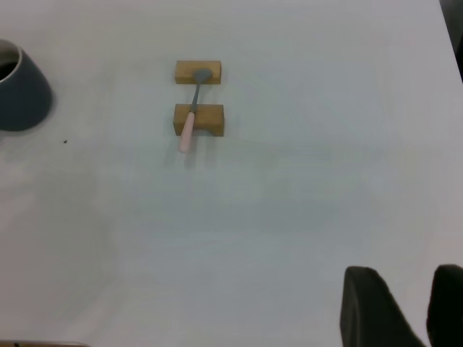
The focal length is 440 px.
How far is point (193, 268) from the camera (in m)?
0.479
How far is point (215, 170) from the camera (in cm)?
53.8
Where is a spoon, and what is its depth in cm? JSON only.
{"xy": [201, 75], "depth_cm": 59.6}
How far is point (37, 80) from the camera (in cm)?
54.9
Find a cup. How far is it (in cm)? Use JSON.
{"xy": [26, 95], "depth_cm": 53.8}
